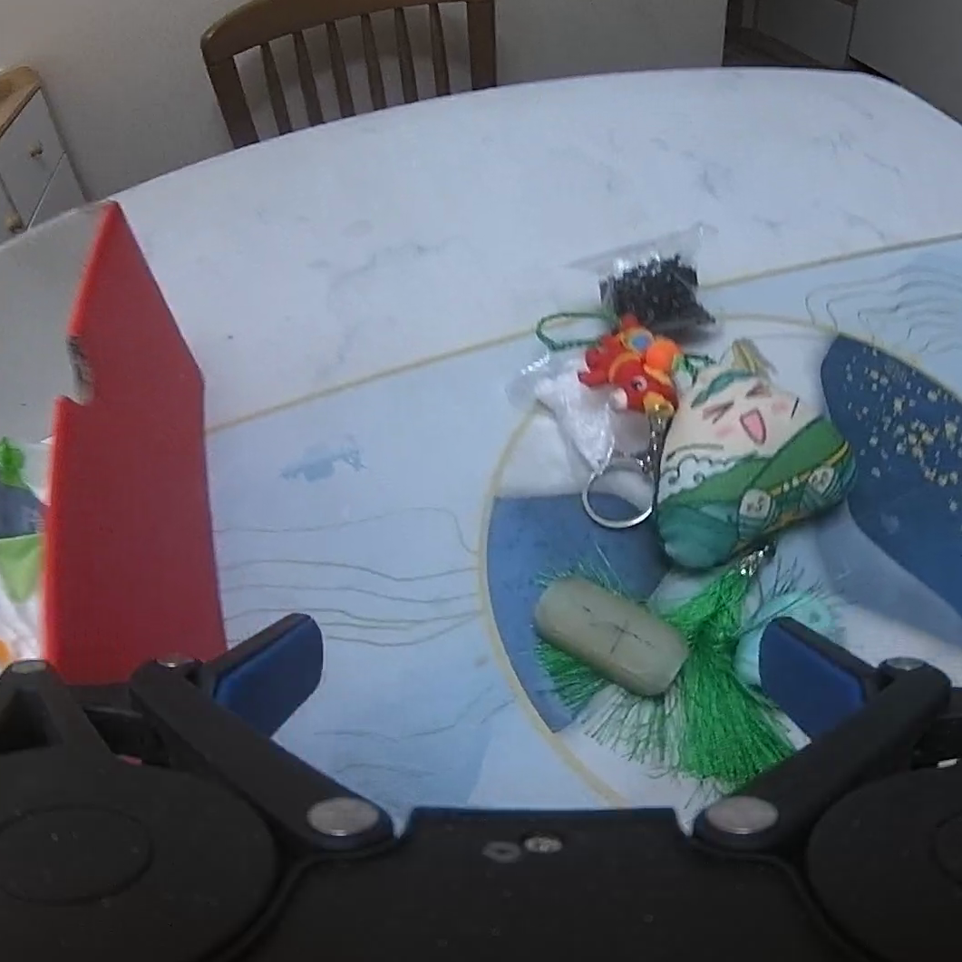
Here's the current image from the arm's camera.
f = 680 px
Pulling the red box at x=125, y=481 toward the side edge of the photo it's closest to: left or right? Left
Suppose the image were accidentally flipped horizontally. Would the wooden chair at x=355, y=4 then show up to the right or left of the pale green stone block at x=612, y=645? Right
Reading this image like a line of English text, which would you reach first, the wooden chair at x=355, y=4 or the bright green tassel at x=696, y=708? The wooden chair
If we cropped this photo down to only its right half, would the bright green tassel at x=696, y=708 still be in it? Yes
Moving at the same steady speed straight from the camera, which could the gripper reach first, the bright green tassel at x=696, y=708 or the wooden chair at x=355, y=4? The bright green tassel
